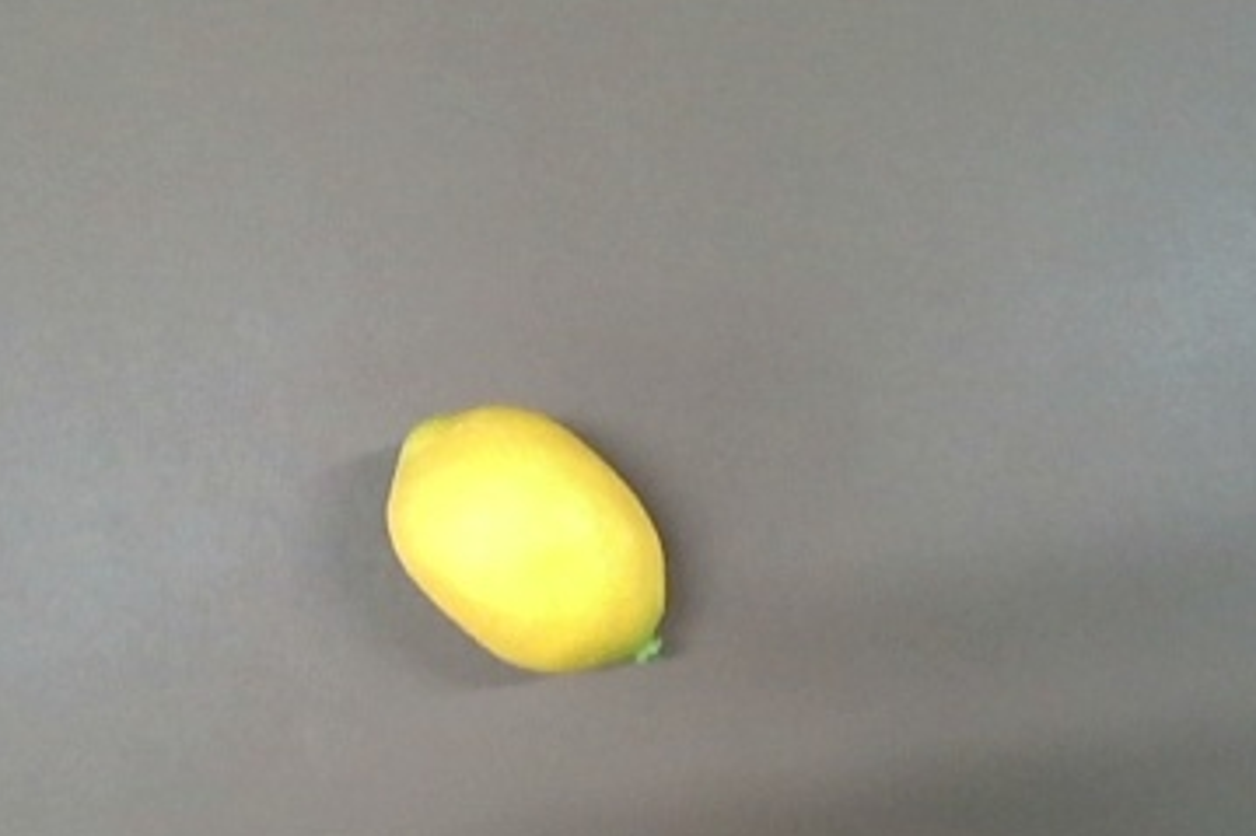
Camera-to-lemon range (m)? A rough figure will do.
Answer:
Depth: 0.36 m.
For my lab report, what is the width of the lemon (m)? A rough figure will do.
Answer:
Roughly 0.07 m.
